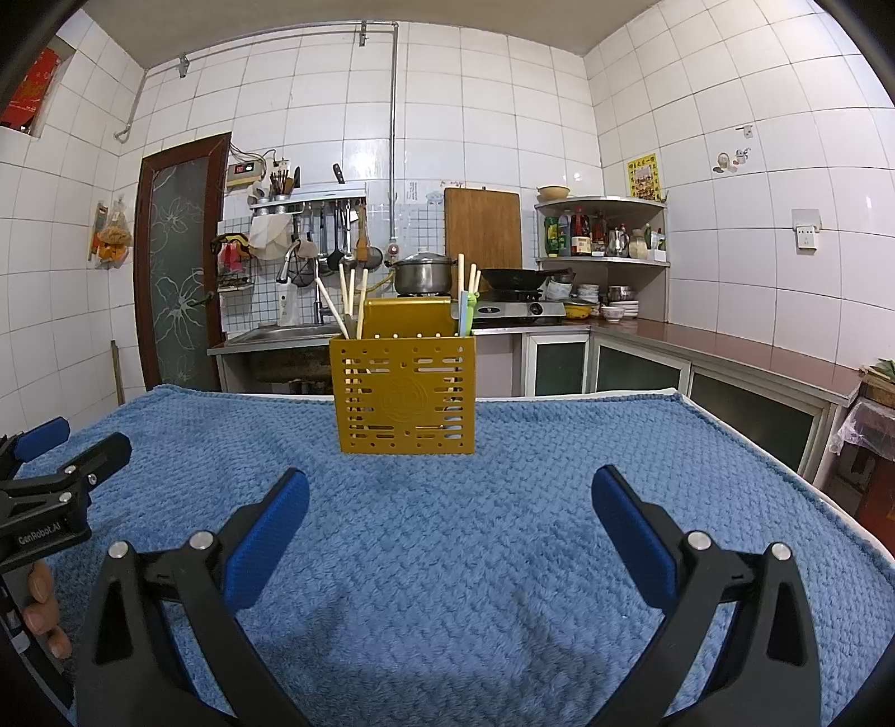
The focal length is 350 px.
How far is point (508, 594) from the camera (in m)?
0.18
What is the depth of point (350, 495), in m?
0.29
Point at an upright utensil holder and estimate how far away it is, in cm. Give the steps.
Position in the image: (403, 397)
Edge pixels: (333, 395), (475, 395)
Size in the image = 475 - 333 = 142 px
Actual size ≈ 15.1 cm
Distance = focal length × actual size / size in the image = 350 × 15.1 / 142 = 37.2 cm
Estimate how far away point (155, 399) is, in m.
0.49
